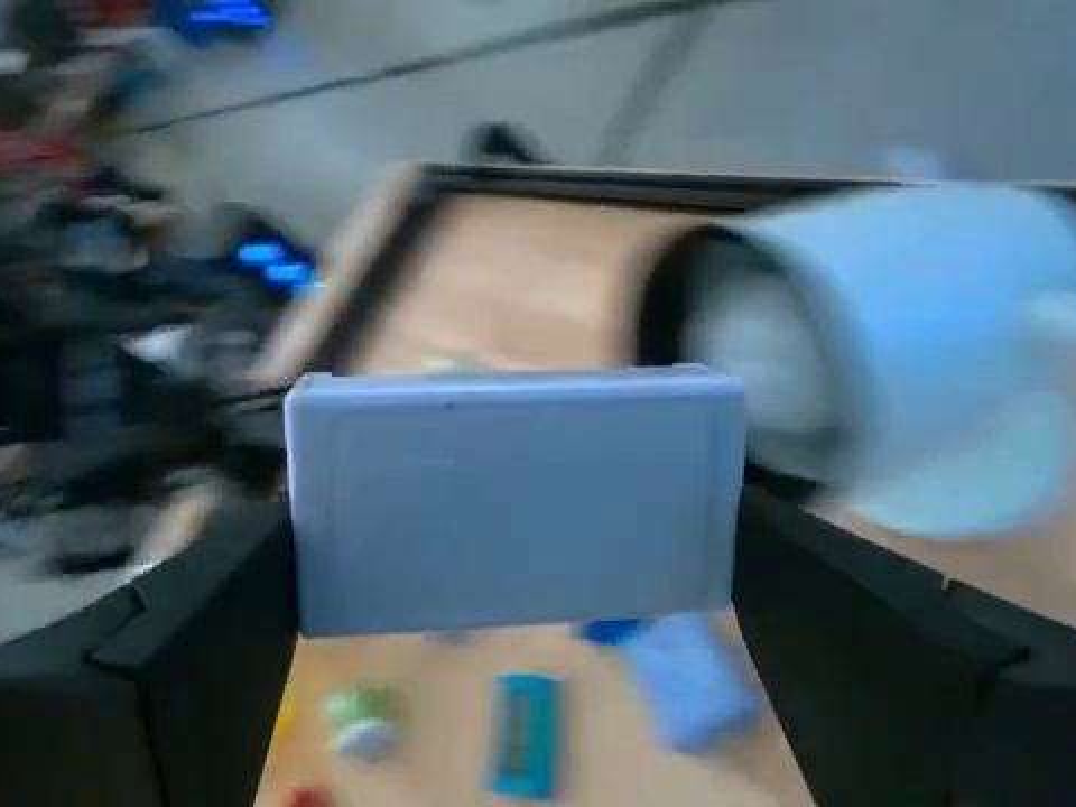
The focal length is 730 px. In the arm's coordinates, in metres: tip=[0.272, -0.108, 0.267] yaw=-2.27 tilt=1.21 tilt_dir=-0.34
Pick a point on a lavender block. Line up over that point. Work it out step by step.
Lavender block: pixel (512, 498)
Where the gripper would land: (523, 522)
Error right in the image ≈ 0.006 m
Error up in the image ≈ -0.004 m
Image right, in the arm's axes = (cos(yaw), sin(yaw)) = (cos(-2.27), sin(-2.27)) = (-0.644, -0.765)
Image up, in the arm's axes = (-sin(yaw), cos(yaw)) = (0.765, -0.644)
Move = error right · image right + error up · image up = 0.006 · (-0.644, -0.765) + (-0.004) · (0.765, -0.644) = (-0.007, -0.002) m
Goal = tip + move = (0.272, -0.108) + (-0.007, -0.002) = (0.265, -0.110) m
Length of the move = √((-0.007)² + (-0.002)²) = 0.007 m
Lined up before moving (within 0.02 m)? 0.007 < 0.02, so yes
